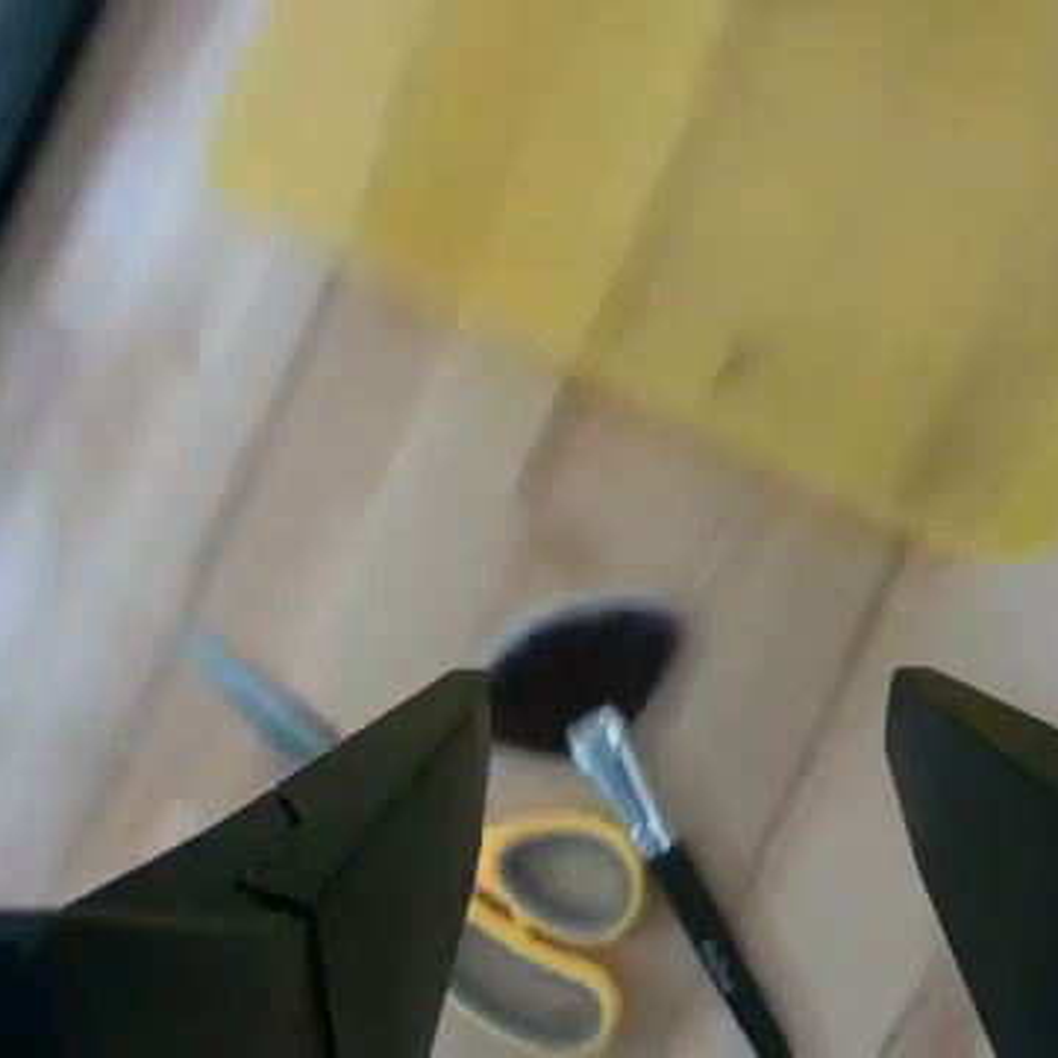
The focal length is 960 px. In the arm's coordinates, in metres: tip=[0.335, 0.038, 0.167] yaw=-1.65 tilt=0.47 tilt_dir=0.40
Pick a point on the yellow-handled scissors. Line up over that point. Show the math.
Yellow-handled scissors: pixel (527, 938)
Where the gripper would land: (782, 639)
Gap right in the image ~ -0.078 m
Gap up in the image ~ -0.092 m
Image right, in the arm's axes = (cos(yaw), sin(yaw)) = (cos(-1.65), sin(-1.65)) = (-0.079, -0.997)
Image up, in the arm's axes = (-sin(yaw), cos(yaw)) = (0.997, -0.079)
Move = gap right * image right + gap up * image up = -0.078 * (-0.079, -0.997) + (-0.092) * (0.997, -0.079) = (-0.086, 0.085) m
Target = tip + move = (0.335, 0.038) + (-0.086, 0.085) = (0.249, 0.123) m
Distance to move = sqrt((-0.086)**2 + 0.085**2) = 0.121 m
Already lined up (within 0.02 m)? 0.121 >= 0.02, so no
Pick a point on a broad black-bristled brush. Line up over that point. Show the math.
Broad black-bristled brush: pixel (630, 794)
Where the gripper would land: (782, 639)
Gap right in the image ~ -0.046 m
Gap up in the image ~ -0.048 m
Image right, in the arm's axes = (cos(yaw), sin(yaw)) = (cos(-1.65), sin(-1.65)) = (-0.079, -0.997)
Image up, in the arm's axes = (-sin(yaw), cos(yaw)) = (0.997, -0.079)
Move = gap right * image right + gap up * image up = -0.046 * (-0.079, -0.997) + (-0.048) * (0.997, -0.079) = (-0.044, 0.050) m
Target = tip + move = (0.335, 0.038) + (-0.044, 0.050) = (0.291, 0.088) m
Distance to move = sqrt((-0.044)**2 + 0.050**2) = 0.067 m
Already lined up (within 0.02 m)? 0.067 >= 0.02, so no
